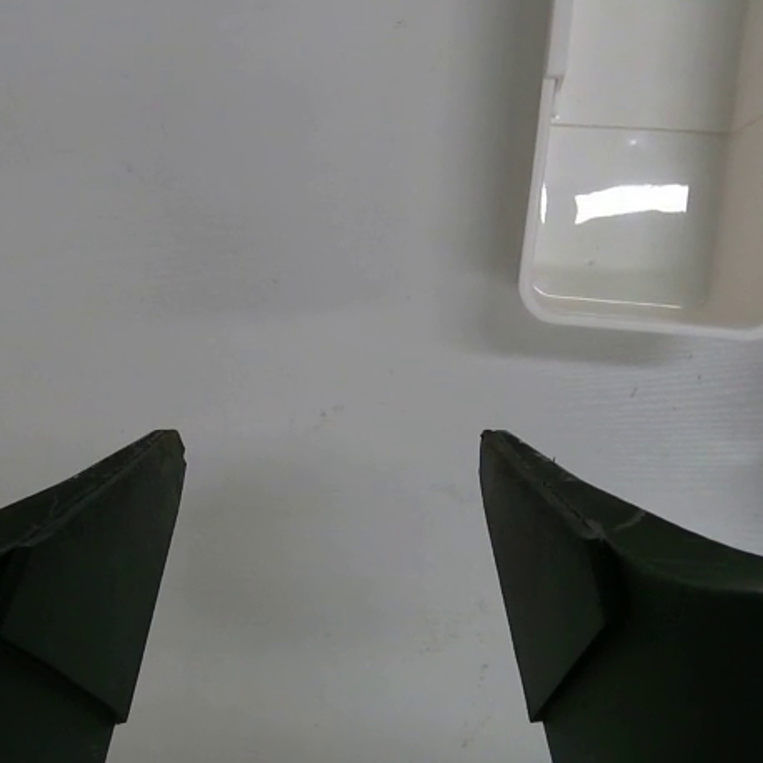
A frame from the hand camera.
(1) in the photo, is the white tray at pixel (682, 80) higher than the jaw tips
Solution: yes
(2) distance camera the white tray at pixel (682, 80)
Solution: 11.5 in
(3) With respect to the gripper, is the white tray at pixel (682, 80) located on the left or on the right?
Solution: right
